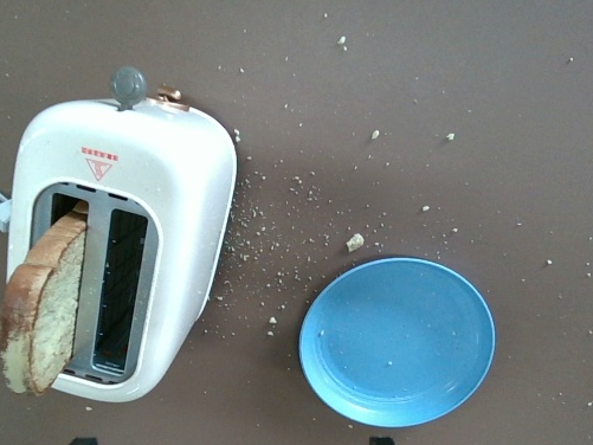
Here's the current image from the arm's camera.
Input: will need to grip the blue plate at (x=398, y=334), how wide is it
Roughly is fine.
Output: Approximately 20 cm.
